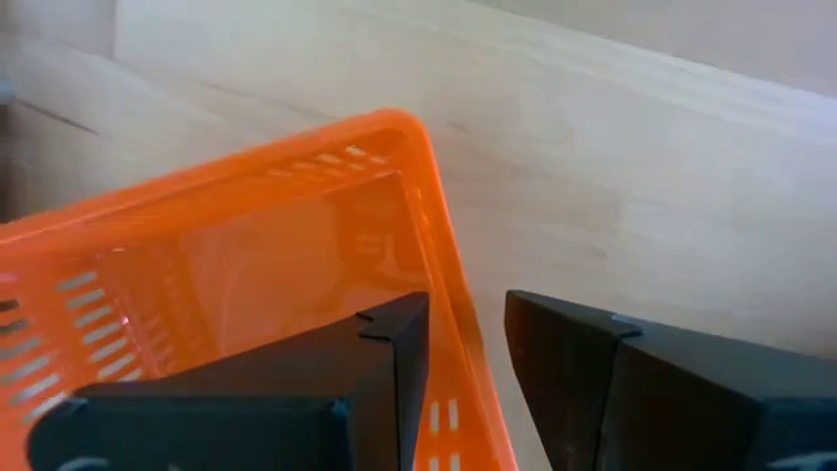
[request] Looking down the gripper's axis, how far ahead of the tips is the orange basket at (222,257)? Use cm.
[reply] 4.7 cm from the fingertips.
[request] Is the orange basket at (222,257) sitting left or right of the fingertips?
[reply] I'm going with left.
